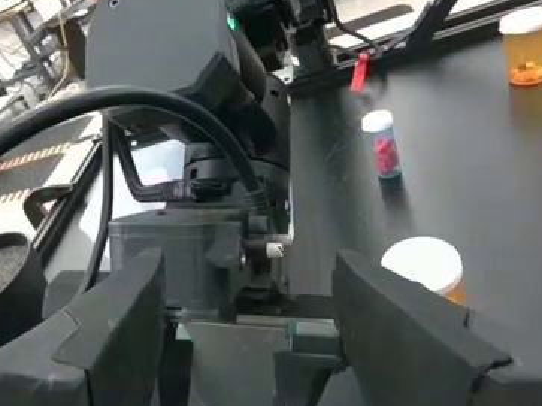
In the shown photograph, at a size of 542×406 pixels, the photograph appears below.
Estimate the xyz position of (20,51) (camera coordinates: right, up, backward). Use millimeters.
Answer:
(-2189, 1325, -3928)

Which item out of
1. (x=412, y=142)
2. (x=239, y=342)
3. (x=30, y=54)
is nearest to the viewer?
(x=239, y=342)

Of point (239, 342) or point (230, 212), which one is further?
point (239, 342)

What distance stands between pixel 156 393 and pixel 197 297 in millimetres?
84

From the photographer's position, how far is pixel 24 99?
380.1cm

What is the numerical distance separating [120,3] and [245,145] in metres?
0.085

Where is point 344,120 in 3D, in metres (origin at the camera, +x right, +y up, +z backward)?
(0.087, 0.101, -0.601)

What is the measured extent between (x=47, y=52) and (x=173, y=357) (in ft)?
14.702

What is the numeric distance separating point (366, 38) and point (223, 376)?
56.5cm

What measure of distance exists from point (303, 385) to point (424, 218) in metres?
0.251

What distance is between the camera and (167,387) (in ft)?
0.783

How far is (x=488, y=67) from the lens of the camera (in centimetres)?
59.0

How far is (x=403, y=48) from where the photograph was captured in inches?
26.20

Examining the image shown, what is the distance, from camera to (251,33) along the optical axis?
25.0 cm

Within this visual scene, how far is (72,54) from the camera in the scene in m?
3.970

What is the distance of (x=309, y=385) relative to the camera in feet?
0.705

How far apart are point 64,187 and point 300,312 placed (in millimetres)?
525

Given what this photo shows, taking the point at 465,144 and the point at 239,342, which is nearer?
the point at 239,342

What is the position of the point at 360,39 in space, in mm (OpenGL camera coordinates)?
(122, 226, -681)

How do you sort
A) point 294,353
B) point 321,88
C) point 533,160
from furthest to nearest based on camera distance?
1. point 321,88
2. point 533,160
3. point 294,353

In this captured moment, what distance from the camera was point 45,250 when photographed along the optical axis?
57.3cm

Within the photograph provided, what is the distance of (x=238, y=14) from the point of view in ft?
0.805

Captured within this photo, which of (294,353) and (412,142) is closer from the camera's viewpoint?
(294,353)
